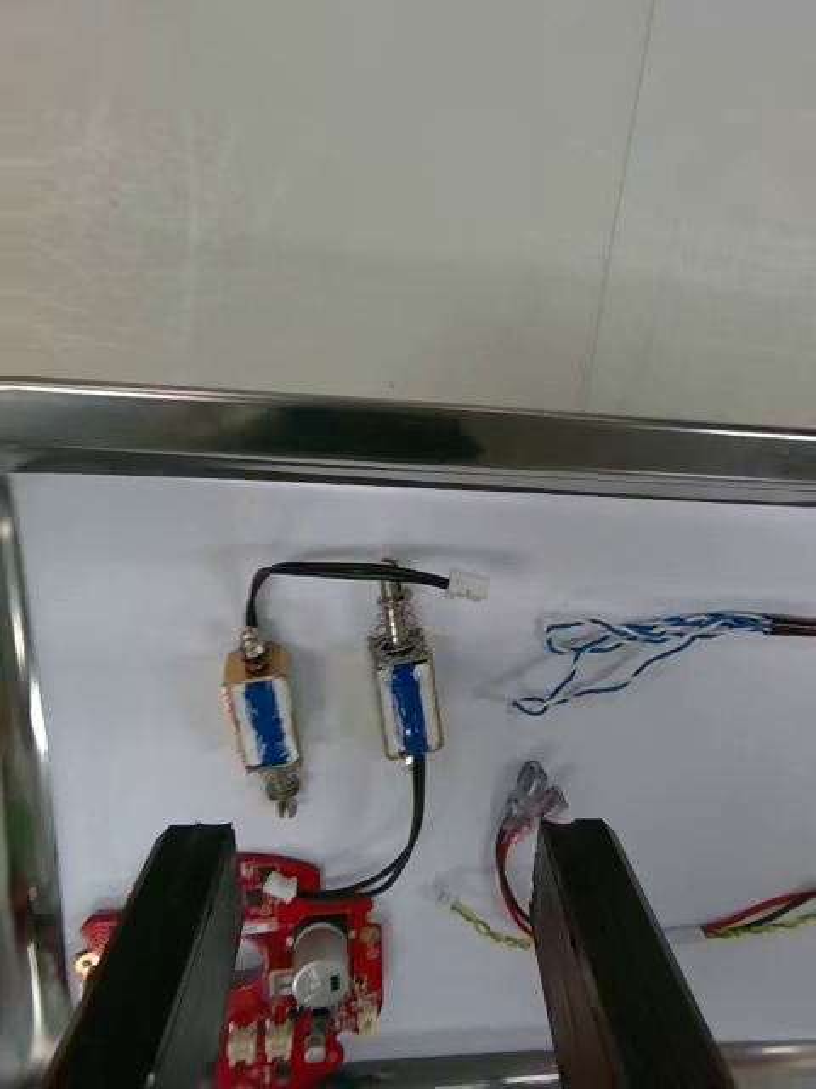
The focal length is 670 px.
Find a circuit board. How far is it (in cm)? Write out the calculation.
Location: (264, 1030)
Edges: (252, 972), (382, 986)
Apparent size = sqrt((382 - 252)^2 + (986 - 972)^2) = 131 px
Real size ≈ 4.1 cm
Depth = focal length * real size / apparent size = 670 * 4.1 / 131 = 21.0 cm
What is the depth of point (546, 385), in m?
0.162
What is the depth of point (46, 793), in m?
0.180
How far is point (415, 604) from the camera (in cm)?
17.5
